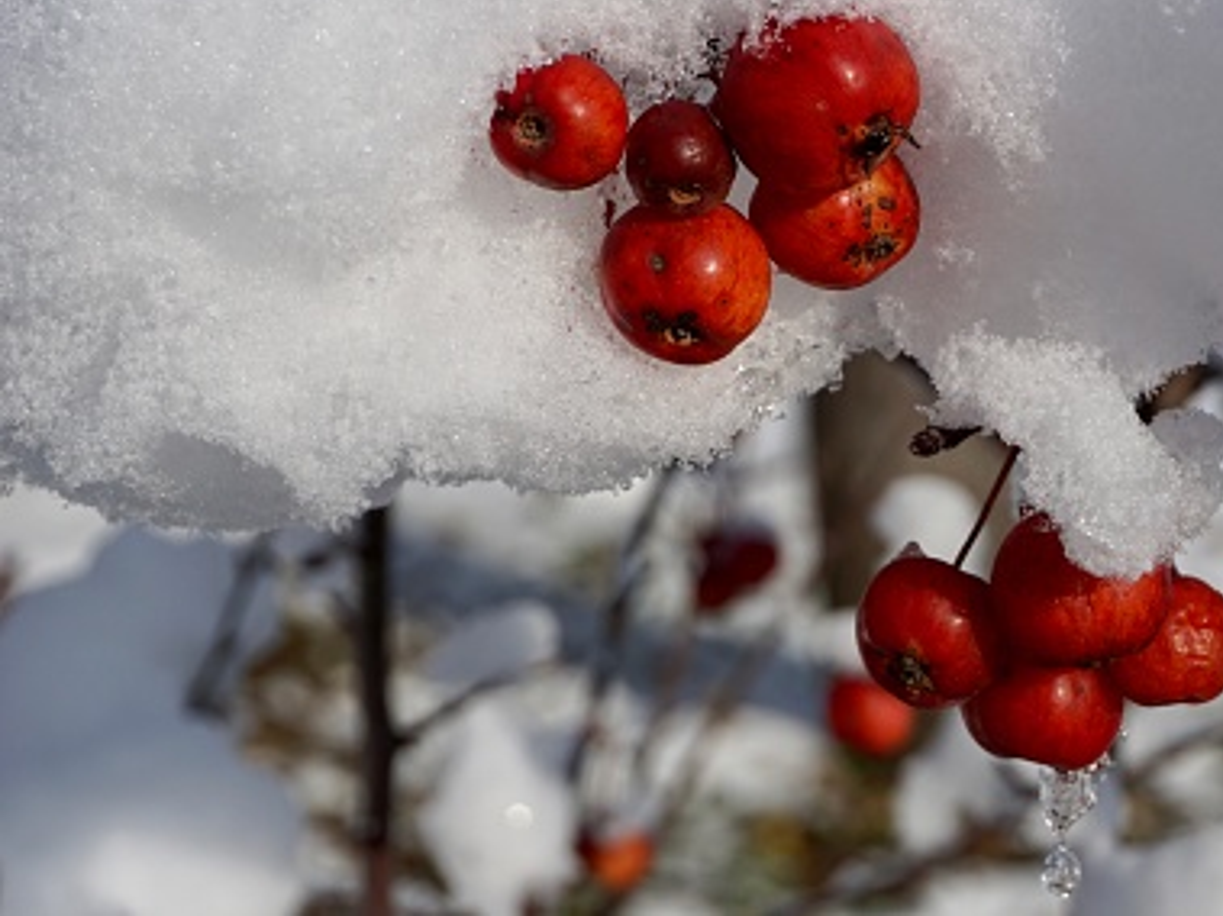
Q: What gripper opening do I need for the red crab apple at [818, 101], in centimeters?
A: 1.5
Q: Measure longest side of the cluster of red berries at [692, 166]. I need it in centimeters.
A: 3.1
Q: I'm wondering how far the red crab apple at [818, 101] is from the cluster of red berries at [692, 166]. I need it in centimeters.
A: 1.1
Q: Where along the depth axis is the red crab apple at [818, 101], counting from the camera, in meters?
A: 0.181
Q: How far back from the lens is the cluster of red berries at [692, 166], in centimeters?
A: 18.5
